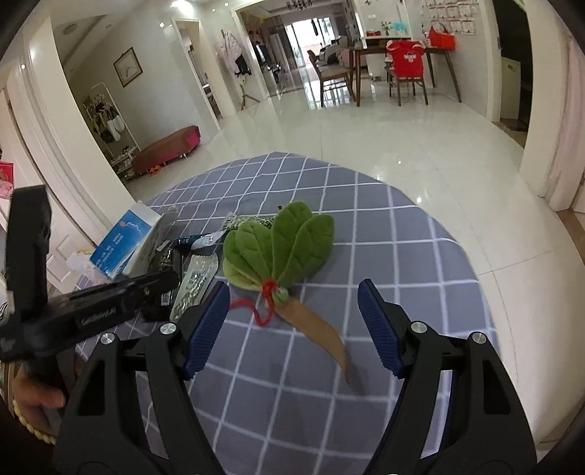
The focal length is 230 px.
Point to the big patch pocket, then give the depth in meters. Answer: Not in frame.
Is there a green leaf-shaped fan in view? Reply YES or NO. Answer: YES.
